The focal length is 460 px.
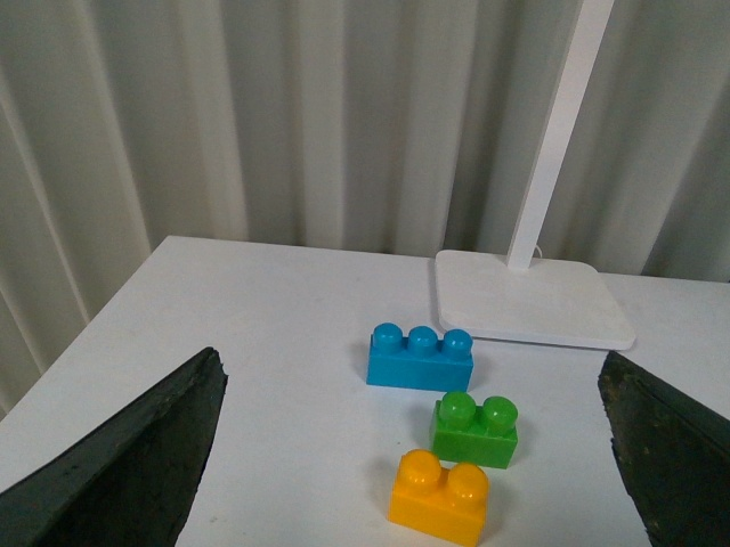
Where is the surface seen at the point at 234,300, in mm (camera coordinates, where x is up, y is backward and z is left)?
(-24, -548, 156)

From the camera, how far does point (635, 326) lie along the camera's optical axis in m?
0.562

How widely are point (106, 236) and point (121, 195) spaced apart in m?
0.095

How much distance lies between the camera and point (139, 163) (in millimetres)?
676

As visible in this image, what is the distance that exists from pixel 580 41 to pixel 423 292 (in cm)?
32.2

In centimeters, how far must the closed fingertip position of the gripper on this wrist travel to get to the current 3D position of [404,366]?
32.5

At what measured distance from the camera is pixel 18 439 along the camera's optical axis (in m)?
0.369

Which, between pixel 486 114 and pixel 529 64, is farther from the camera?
pixel 486 114

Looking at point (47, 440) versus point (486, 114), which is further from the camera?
point (486, 114)

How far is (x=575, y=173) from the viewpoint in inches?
25.13

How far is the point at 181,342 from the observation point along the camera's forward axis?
0.480 m

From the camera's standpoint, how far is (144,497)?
0.233 ft

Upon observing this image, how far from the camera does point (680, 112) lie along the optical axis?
1.833 ft

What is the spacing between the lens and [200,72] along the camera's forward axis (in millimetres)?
590

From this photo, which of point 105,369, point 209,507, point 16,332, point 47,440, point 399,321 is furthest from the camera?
point 16,332

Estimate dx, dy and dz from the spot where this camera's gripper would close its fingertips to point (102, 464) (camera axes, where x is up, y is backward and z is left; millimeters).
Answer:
(-8, 37, 48)

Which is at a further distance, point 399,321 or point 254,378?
point 399,321

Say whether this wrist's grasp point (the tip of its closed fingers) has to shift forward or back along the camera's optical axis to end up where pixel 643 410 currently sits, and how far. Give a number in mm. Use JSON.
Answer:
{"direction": "back", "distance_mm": 18}

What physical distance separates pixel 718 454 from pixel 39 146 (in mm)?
848

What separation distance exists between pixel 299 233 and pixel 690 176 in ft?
1.867

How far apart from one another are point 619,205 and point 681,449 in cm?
65.8

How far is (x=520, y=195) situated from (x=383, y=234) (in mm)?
214

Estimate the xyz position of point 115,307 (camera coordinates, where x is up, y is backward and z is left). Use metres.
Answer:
(-0.031, -0.523, 0.287)

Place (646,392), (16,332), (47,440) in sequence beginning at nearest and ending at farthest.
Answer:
1. (646,392)
2. (47,440)
3. (16,332)

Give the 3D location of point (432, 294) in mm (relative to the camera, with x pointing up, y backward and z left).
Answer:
(-19, -591, -89)

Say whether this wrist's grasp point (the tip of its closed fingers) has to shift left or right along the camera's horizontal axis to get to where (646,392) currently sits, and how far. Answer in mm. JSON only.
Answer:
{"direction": "right", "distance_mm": 42}

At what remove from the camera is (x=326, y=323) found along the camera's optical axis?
0.522 m
